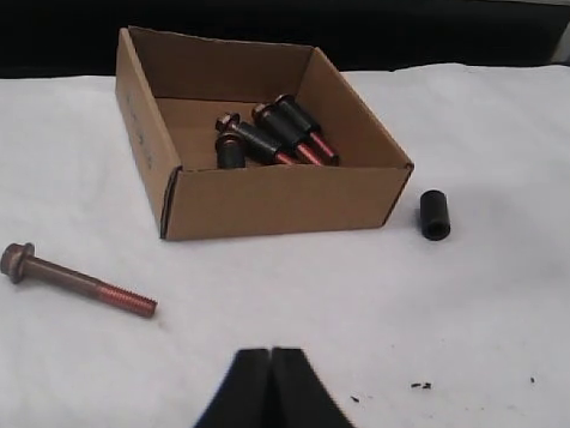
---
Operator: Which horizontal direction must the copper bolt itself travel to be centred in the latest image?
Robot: right
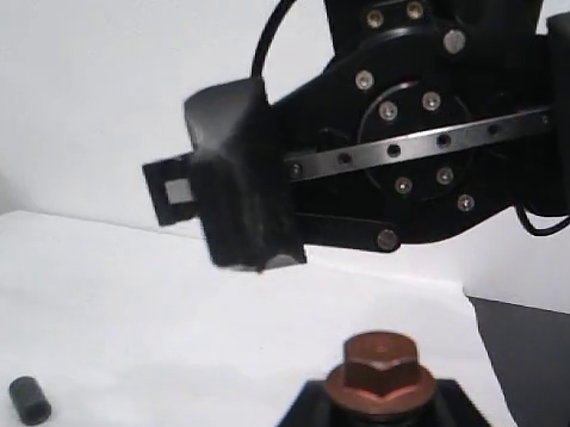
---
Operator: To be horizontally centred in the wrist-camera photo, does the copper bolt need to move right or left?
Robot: left
